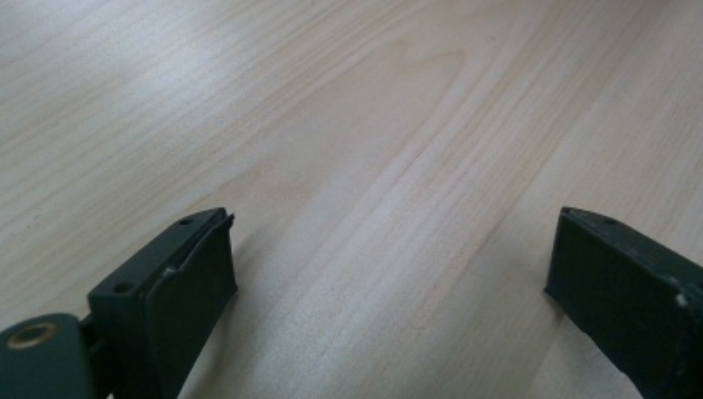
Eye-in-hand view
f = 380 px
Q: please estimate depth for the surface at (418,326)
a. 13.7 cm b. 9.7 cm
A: b
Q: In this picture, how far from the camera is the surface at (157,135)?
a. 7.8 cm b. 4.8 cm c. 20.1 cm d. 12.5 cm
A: d
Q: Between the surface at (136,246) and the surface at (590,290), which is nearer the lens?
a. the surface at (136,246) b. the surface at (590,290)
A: b
